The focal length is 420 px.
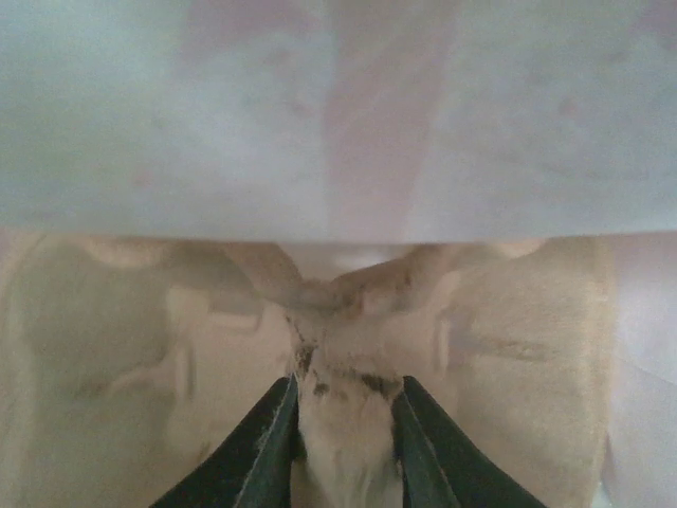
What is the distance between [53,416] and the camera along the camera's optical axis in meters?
0.116

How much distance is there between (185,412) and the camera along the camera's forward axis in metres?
0.129

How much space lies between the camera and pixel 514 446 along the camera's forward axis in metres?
0.120

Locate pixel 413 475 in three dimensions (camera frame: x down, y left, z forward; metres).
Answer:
(0.038, -0.014, 0.071)

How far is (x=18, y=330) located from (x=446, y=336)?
0.397ft

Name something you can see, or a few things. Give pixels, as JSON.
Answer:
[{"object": "brown pulp carrier", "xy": [339, 318]}]

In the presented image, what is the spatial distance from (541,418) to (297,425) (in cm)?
8.5

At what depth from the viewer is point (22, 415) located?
0.113 m

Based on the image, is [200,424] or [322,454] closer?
[322,454]

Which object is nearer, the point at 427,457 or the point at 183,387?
the point at 427,457

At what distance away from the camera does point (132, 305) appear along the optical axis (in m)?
0.126

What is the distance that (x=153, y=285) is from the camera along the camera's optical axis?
0.419 ft

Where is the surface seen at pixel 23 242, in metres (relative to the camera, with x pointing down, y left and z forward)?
(-0.003, 0.086, 0.114)

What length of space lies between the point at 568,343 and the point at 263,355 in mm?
93

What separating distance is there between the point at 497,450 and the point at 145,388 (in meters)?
0.108

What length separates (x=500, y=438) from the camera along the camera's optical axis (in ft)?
0.393

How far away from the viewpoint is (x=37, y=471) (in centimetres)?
11.4
